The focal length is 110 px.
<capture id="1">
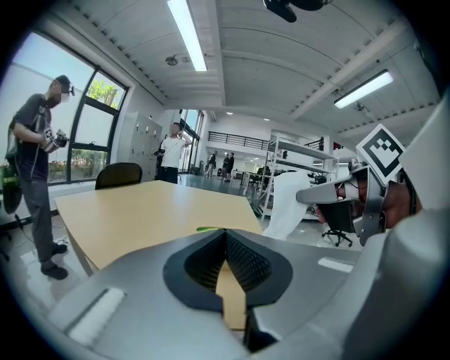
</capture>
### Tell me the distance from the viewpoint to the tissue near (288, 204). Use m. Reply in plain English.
0.18 meters or so.

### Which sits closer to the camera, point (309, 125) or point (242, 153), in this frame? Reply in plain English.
That's point (309, 125).

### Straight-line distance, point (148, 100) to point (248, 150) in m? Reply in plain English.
Around 4.33 meters.

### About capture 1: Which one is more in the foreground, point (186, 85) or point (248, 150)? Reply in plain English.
Point (186, 85) is nearer.

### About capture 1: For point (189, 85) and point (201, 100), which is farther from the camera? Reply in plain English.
Probably point (201, 100).

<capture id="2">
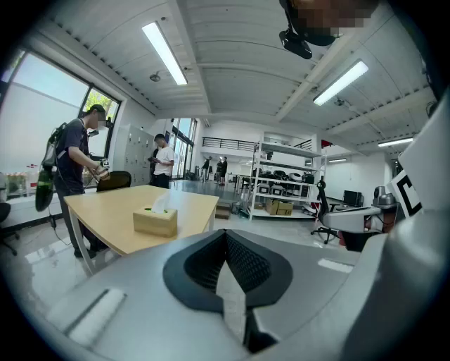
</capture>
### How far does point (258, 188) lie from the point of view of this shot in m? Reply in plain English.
Its depth is about 2.39 meters.

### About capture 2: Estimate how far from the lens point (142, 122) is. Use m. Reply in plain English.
About 2.35 meters from the camera.

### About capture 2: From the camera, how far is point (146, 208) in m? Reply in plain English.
Point (146, 208) sits about 0.38 meters away.

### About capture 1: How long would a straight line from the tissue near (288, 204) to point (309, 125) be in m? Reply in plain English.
About 3.63 meters apart.

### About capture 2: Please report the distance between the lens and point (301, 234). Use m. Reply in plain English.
Close to 1.73 meters.

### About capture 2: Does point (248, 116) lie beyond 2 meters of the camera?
yep

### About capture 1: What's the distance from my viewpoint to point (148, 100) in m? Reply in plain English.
About 1.96 meters from the camera.

